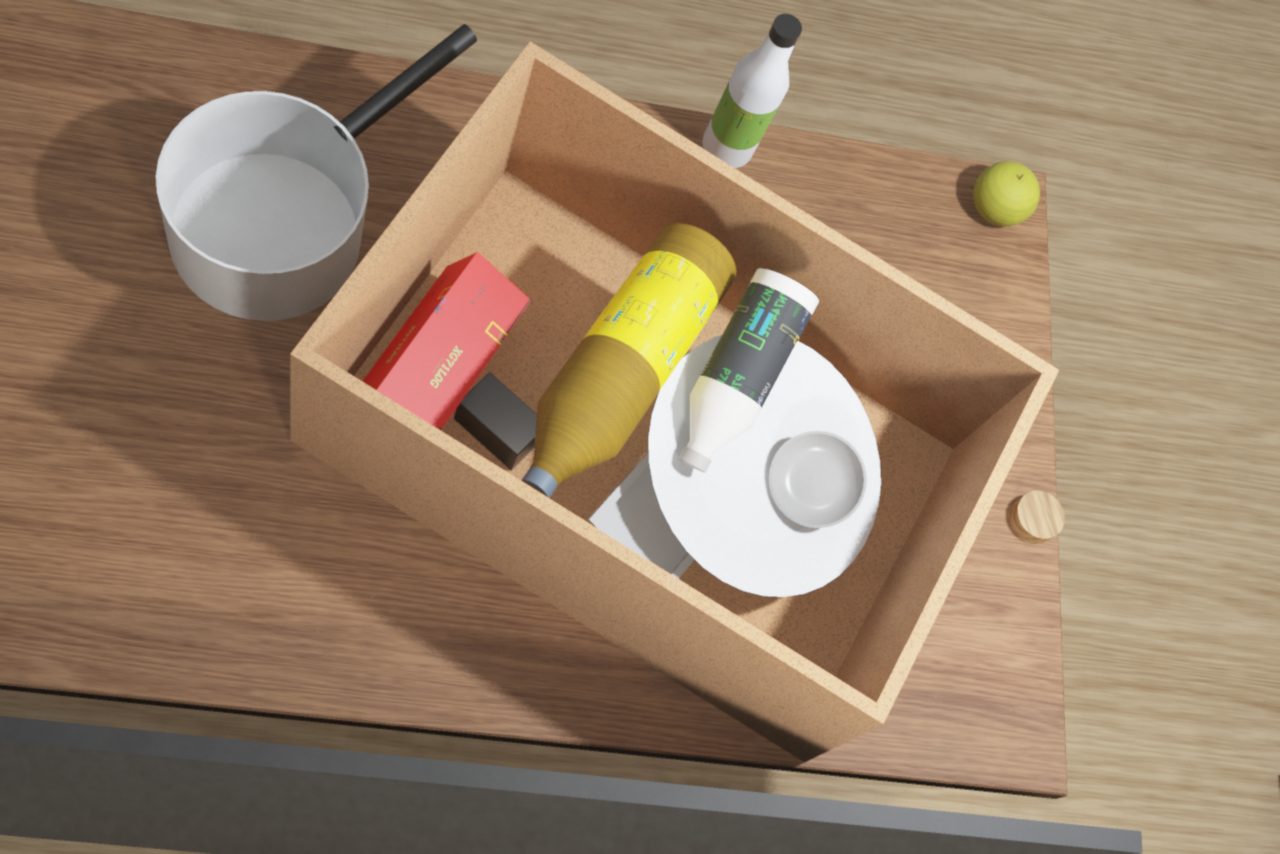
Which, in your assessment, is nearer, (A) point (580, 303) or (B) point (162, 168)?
(B) point (162, 168)

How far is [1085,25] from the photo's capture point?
2860 mm

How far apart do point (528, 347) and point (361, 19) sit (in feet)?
3.76

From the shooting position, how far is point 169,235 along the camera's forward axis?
150.1 cm

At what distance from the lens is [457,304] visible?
1.52m

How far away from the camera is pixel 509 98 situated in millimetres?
1488

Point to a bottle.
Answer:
(752,95)

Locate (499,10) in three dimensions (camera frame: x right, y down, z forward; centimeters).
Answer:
(-23.6, -70.1, 260.3)

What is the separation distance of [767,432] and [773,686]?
0.906 ft

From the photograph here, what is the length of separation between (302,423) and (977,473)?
0.65 metres

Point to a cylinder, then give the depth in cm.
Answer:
[1037,517], 165.2 cm

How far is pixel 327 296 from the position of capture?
1.58 m

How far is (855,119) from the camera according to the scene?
2.68 metres

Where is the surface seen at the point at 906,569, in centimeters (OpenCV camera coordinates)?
(26.6, 14.2, 154.1)

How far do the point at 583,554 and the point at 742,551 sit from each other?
0.20 metres

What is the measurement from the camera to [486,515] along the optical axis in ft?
4.63

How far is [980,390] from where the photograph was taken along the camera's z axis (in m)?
1.56

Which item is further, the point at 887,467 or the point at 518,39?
the point at 518,39

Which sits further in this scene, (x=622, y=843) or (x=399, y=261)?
(x=622, y=843)
